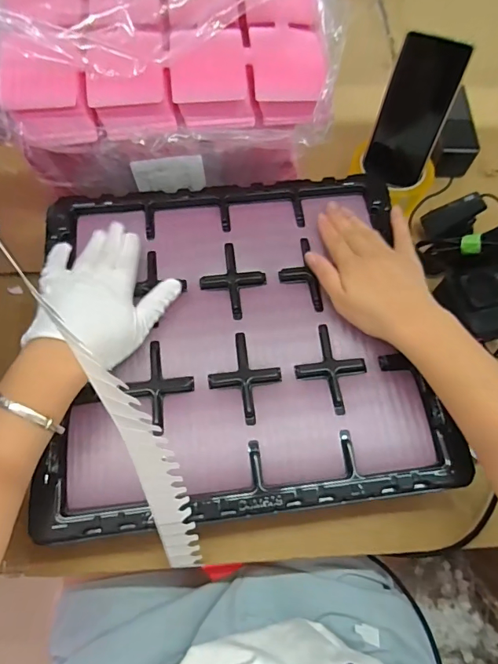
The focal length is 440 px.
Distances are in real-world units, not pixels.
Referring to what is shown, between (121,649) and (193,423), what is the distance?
280 mm

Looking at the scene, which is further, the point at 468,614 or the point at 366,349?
the point at 468,614

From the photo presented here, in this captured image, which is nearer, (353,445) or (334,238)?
(353,445)

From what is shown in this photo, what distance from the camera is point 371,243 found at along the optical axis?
450mm

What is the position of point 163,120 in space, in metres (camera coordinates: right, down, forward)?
(-0.089, -0.220, 0.462)

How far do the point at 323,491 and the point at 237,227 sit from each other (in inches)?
11.15

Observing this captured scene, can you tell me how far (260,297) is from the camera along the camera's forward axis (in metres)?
0.450

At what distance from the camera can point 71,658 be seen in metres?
0.472

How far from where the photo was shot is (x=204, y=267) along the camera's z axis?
46.4 cm

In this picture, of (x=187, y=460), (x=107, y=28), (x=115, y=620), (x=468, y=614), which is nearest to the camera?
(x=187, y=460)

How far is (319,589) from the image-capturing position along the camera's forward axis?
1.577 ft

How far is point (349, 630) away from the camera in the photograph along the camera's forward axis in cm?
46.7

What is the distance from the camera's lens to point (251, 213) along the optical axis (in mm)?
495

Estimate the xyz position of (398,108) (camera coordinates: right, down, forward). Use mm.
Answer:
(184, -275, 545)

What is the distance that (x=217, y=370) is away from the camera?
1.369 feet

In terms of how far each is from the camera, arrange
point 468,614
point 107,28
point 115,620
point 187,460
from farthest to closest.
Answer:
point 468,614
point 115,620
point 107,28
point 187,460

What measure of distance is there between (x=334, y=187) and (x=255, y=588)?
0.454 metres

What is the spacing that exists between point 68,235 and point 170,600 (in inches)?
16.45

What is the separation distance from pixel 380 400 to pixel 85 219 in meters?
0.357

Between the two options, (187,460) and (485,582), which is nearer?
(187,460)

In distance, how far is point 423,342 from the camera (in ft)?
1.230

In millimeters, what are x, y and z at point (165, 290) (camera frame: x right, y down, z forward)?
(-80, -40, 423)

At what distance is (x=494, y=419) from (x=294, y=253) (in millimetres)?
245
